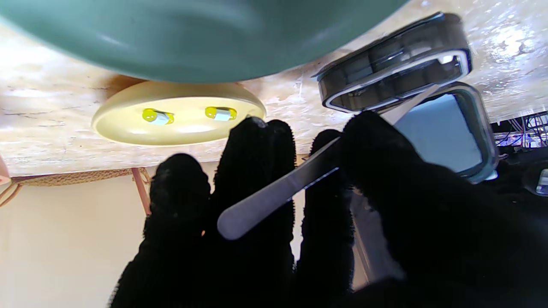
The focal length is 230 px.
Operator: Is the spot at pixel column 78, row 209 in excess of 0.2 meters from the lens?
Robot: yes
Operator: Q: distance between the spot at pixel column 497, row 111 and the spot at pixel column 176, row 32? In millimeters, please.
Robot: 582 millimeters
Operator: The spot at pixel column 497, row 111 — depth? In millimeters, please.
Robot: 427 millimeters
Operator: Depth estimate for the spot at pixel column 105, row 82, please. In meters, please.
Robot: 0.119 meters
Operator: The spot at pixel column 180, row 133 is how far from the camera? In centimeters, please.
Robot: 18.0 centimeters
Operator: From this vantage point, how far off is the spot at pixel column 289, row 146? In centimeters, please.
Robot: 10.5 centimeters
